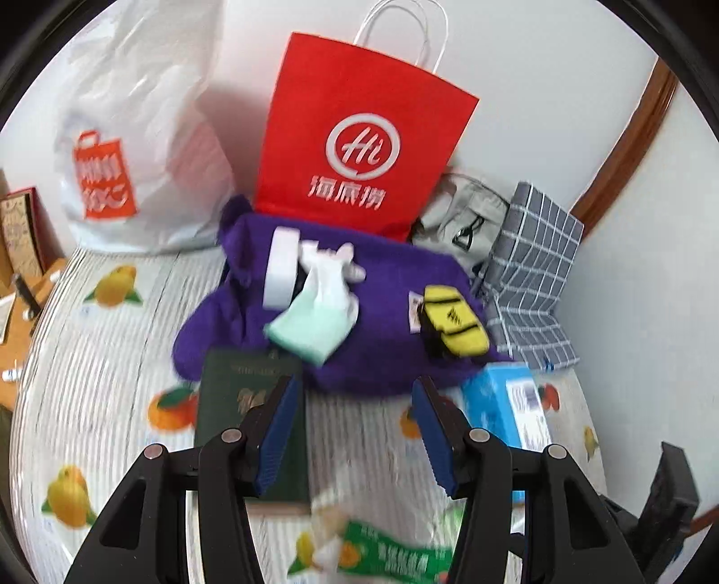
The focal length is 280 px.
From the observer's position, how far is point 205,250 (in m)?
0.308

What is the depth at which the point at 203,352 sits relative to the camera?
8.00 inches

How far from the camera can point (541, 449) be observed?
22.8 cm

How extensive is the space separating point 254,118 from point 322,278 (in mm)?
274

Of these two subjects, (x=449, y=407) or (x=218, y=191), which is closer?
(x=449, y=407)

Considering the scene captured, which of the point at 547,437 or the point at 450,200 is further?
the point at 450,200

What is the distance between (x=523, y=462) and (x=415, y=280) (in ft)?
1.139

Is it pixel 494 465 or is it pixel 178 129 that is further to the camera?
pixel 178 129

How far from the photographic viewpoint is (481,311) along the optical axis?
0.367 m

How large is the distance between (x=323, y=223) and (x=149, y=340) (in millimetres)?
259

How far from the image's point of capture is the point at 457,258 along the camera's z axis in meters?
0.422

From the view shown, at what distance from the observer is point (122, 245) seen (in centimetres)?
24.2

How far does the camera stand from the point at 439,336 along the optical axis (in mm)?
315

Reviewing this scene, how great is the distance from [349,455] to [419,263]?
11.36 inches

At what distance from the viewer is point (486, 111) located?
0.335 m

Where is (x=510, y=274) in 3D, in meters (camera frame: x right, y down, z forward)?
(0.243, -0.058, 0.382)

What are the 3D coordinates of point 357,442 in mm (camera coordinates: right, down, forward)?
(2, 123, 239)
